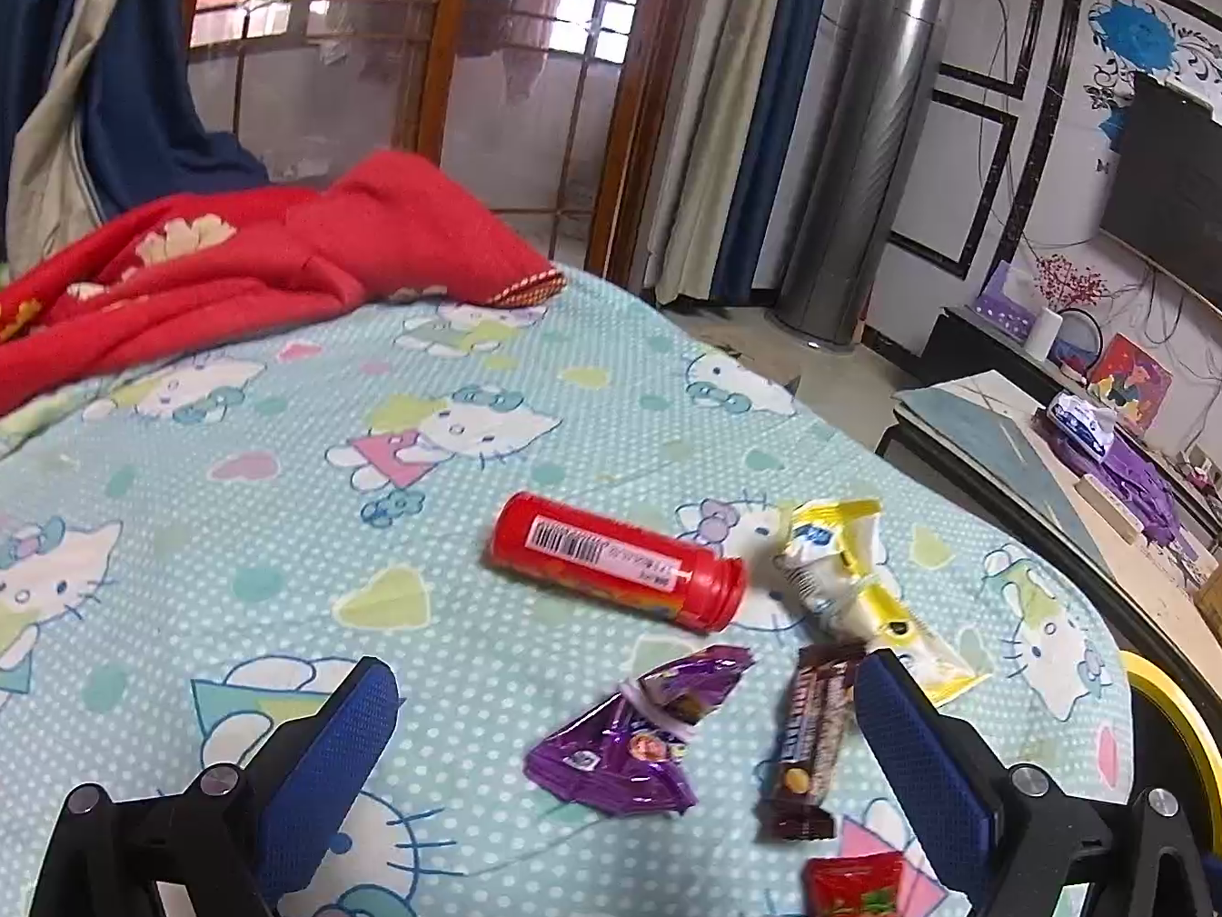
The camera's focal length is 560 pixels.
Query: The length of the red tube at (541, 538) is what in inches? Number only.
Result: 3.8
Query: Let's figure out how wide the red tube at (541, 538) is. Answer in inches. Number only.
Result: 1.1
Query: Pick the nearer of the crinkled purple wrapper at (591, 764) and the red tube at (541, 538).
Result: crinkled purple wrapper
